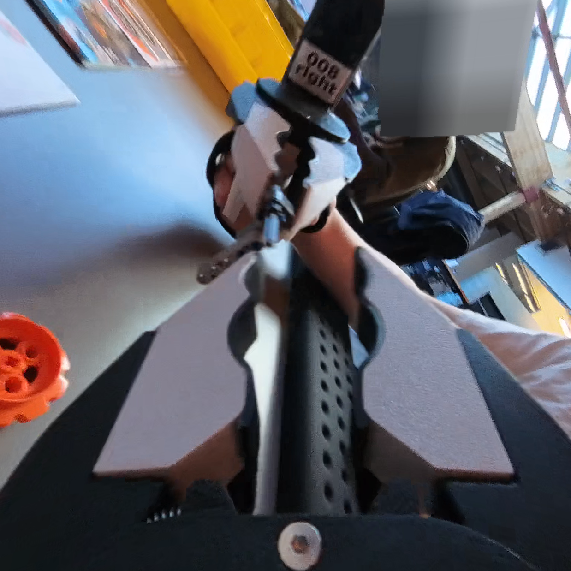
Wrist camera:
Measured from the camera, the surface at <350, 402> is 33.2 centimetres away.
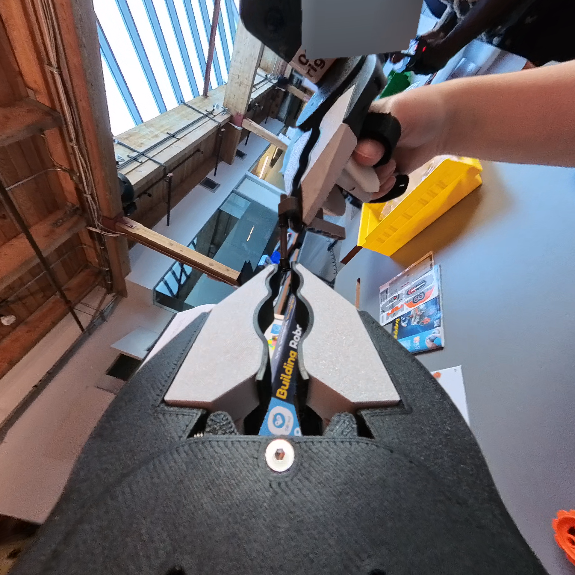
Measured from the camera, the picture booklet at pixel <410, 311> is 51.2 centimetres away.
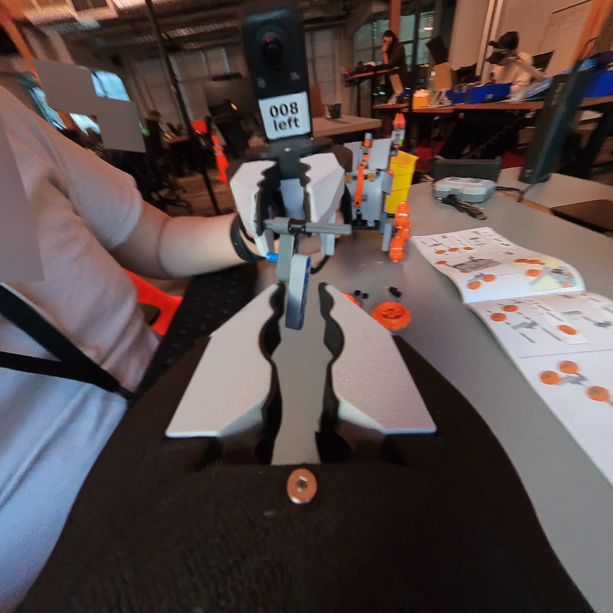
Measured from the camera, the grey table at pixel <476, 374> is 22.1 centimetres away.
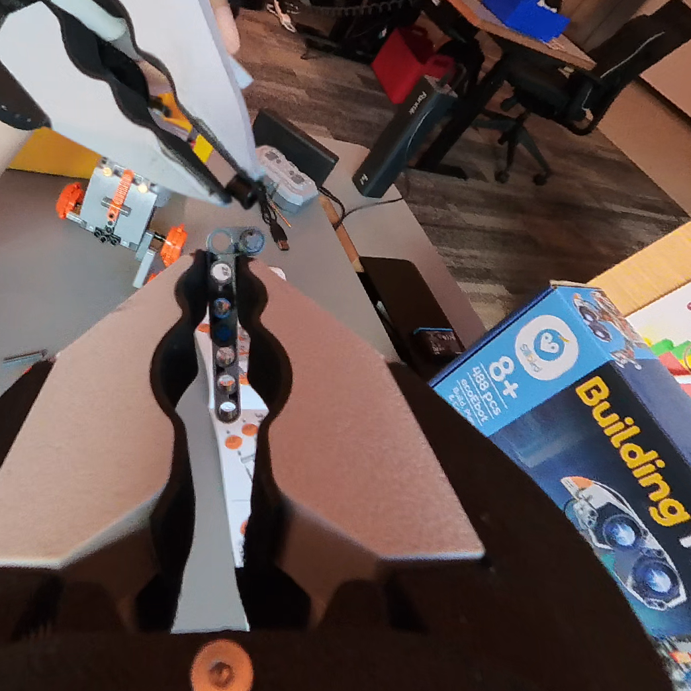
Measured from the camera, the small black pin at pixel <247, 196> is 14.4 centimetres away.
